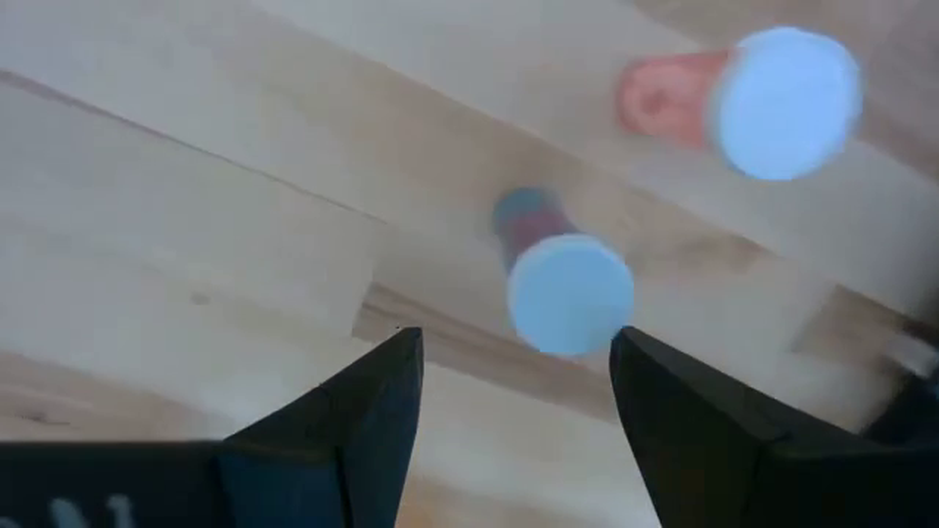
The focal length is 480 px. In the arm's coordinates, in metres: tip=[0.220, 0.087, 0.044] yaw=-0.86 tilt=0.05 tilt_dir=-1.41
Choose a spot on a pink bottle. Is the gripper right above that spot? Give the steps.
Pink bottle: at (748, 96)
Where the gripper would land: (522, 345)
Offset right in the image ~ 0.041 m
Offset up in the image ~ 0.055 m
Image right, in the arm's axes = (cos(yaw), sin(yaw)) = (cos(-0.86), sin(-0.86)) = (0.652, -0.758)
Image up, in the arm's axes = (-sin(yaw), cos(yaw)) = (0.758, 0.652)
Move = offset right * image right + offset up * image up = 0.041 * (0.652, -0.758) + 0.055 * (0.758, 0.652) = (0.068, 0.005) m
Target = tip + move = (0.220, 0.087) + (0.068, 0.005) = (0.288, 0.092) m
Length of the move = sqrt(0.068**2 + 0.005**2) = 0.068 m
Lined up (within 0.02 m)? 0.068 >= 0.02, so no
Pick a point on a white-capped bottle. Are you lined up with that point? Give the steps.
White-capped bottle: at (565, 286)
Where the gripper would land: (522, 345)
Offset right in the image ~ 0.008 m
Offset up in the image ~ 0.017 m
Image right, in the arm's axes = (cos(yaw), sin(yaw)) = (cos(-0.86), sin(-0.86)) = (0.652, -0.758)
Image up, in the arm's axes = (-sin(yaw), cos(yaw)) = (0.758, 0.652)
Move = offset right * image right + offset up * image up = 0.008 * (0.652, -0.758) + 0.017 * (0.758, 0.652) = (0.018, 0.005) m
Target = tip + move = (0.220, 0.087) + (0.018, 0.005) = (0.238, 0.092) m
Length of the move = sqrt(0.018**2 + 0.005**2) = 0.019 m
Lined up (within 0.02 m)? 0.019 < 0.02, so yes
